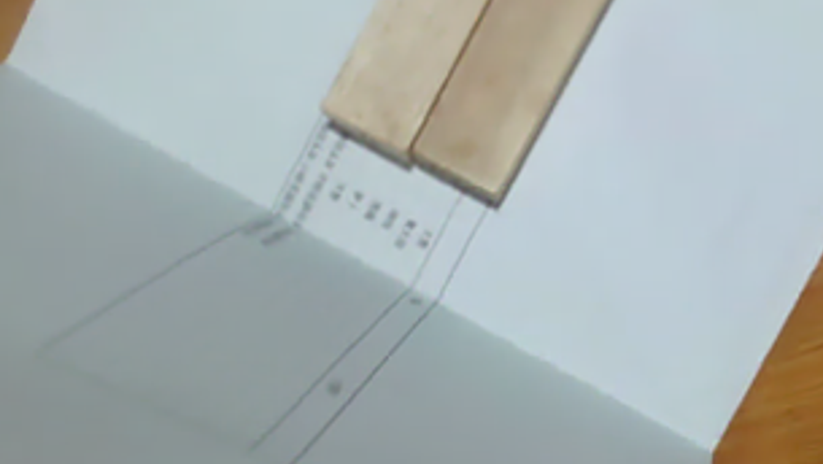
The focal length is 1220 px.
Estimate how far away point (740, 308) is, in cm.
31.2
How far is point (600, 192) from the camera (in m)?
0.314
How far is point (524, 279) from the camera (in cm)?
31.5
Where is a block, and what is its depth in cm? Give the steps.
Location: (541, 20)
Endpoints: (484, 19), (574, 67)
Span in pixels = √((574 - 484)² + (67 - 19)²) = 102 px
Actual span ≈ 2.5 cm
Depth = focal length × actual span / span in pixels = 1220 × 2.5 / 102 = 29.9 cm
